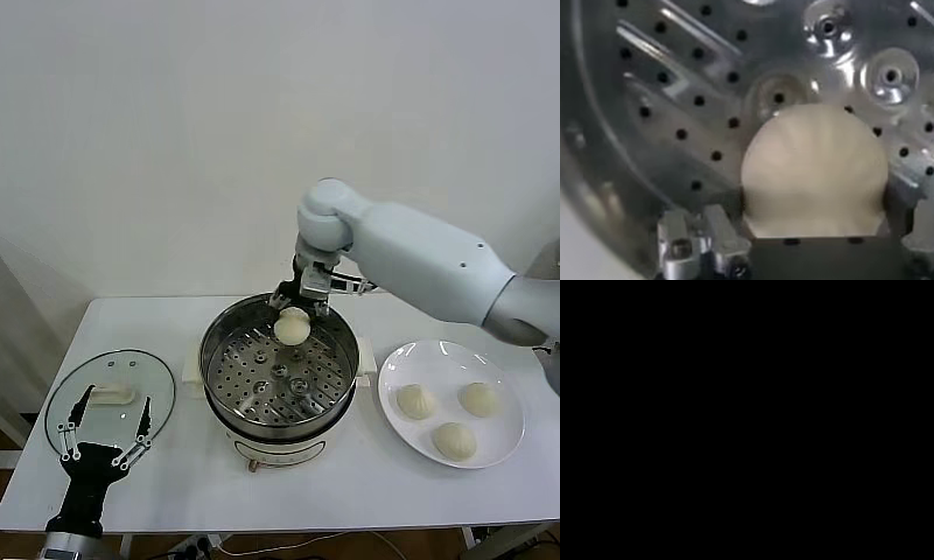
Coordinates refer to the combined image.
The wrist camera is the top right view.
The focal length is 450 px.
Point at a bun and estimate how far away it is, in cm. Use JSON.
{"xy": [813, 171], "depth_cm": 22.8}
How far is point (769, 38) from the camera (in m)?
0.265
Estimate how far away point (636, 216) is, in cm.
23.6
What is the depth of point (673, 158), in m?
0.267
